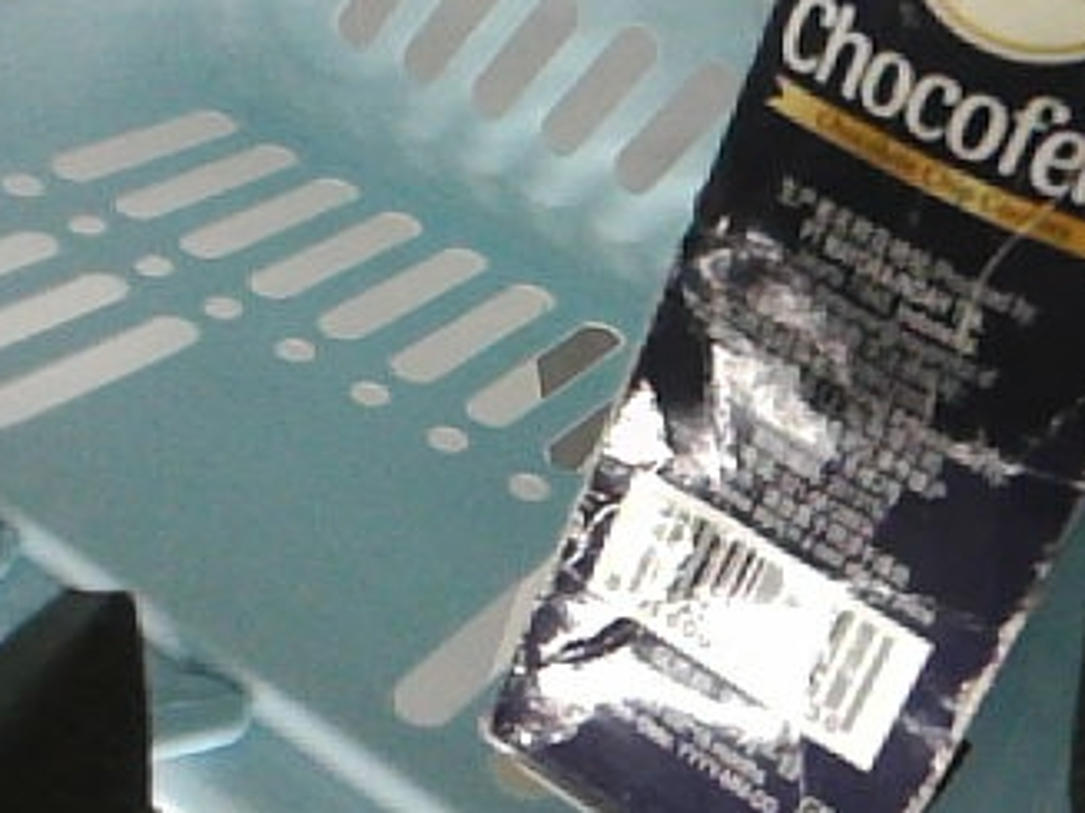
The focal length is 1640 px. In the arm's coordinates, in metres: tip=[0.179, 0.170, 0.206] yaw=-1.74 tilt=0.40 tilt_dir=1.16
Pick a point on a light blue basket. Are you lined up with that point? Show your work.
Light blue basket: pixel (180, 220)
Spot straight below the gripper: (751, 519)
Offset right in the picture ≈ -0.150 m
Offset up in the picture ≈ -0.011 m, after correcting for the viewing angle (in raw pixels, the point is above the landing spot)
Picture right, in the arm's axes = (cos(yaw), sin(yaw)) = (cos(-1.74), sin(-1.74)) = (-0.168, -0.986)
Picture up, in the arm's axes = (-sin(yaw), cos(yaw)) = (0.986, -0.168)
Move = offset right × picture right + offset up × picture up = -0.150 × (-0.168, -0.986) + (-0.011) × (0.986, -0.168) = (0.014, 0.150) m
New position = tip + move = (0.179, 0.170) + (0.014, 0.150) = (0.193, 0.320) m
Distance to move = √(0.014² + 0.150²) = 0.151 m
Lined up (within 0.02 m)? 0.151 ≥ 0.02, so no
